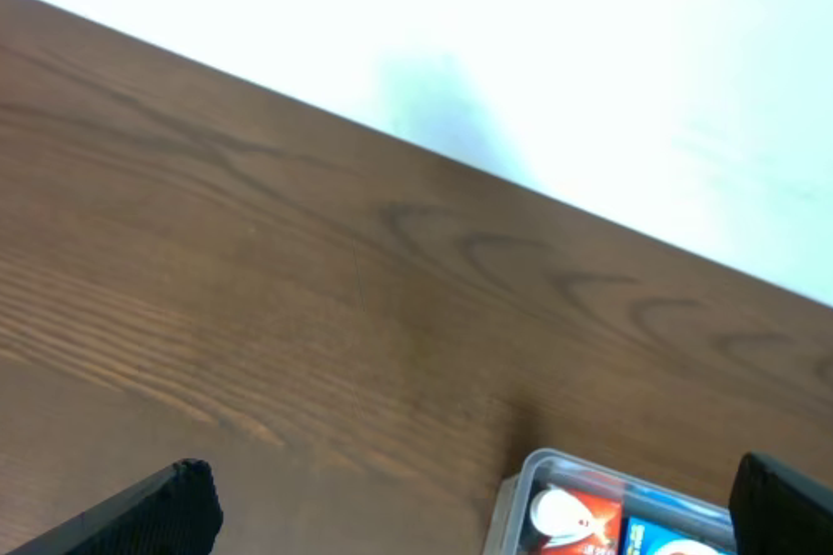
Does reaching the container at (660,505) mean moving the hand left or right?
Right
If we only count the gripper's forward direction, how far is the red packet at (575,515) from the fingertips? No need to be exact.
0.20 m
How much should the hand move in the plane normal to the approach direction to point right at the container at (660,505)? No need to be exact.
Right: 0.17 m, then down: 0.29 m
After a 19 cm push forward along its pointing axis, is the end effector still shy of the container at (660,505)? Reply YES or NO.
YES
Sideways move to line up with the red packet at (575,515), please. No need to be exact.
Right: 0.08 m
